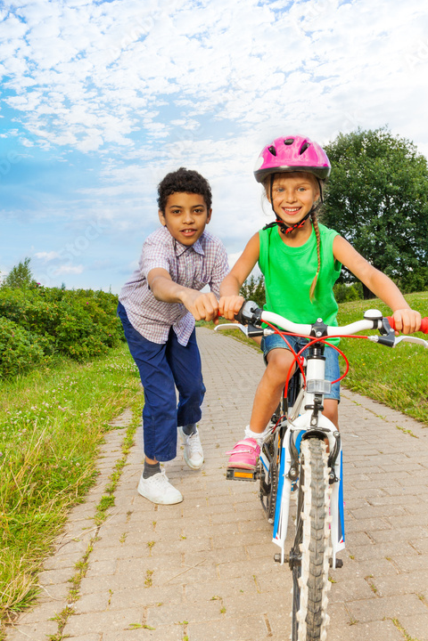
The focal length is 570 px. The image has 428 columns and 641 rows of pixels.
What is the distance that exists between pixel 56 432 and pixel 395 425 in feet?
11.3

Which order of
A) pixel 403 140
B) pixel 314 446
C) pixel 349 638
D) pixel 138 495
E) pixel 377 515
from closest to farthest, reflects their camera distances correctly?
1. pixel 314 446
2. pixel 349 638
3. pixel 377 515
4. pixel 138 495
5. pixel 403 140

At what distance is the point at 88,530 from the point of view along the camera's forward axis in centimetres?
375

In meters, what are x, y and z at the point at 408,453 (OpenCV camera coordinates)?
(1.73, 1.18, 4.99)

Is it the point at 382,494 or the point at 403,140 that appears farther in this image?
the point at 403,140

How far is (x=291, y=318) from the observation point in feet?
9.83

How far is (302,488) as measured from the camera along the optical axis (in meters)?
2.09

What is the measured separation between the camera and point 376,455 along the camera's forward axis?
501 centimetres

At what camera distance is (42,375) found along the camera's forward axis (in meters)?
9.47

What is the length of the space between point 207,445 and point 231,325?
12.7 feet

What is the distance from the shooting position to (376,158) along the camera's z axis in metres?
34.9

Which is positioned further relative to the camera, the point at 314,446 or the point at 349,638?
the point at 349,638

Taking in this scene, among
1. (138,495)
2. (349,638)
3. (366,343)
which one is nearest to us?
(349,638)

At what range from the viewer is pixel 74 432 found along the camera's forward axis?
216 inches

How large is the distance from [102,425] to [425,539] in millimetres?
3952

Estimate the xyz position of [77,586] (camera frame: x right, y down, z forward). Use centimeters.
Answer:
(-71, 139, 305)

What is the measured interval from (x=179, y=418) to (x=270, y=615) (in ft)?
7.06

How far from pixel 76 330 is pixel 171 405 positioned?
874 centimetres

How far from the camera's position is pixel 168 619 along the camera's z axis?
107 inches

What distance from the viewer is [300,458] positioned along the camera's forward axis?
7.09 feet

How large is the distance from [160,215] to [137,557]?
2.15 m

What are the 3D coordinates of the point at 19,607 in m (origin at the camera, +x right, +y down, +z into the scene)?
(-0.94, 1.40, 2.86)

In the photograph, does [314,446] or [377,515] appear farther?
[377,515]
